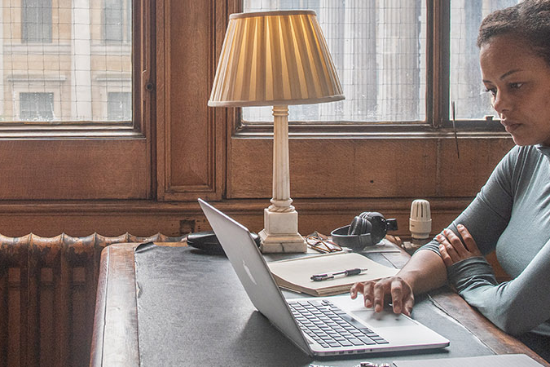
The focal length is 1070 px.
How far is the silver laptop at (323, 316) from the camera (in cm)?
162.9
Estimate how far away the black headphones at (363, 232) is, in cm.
242.8
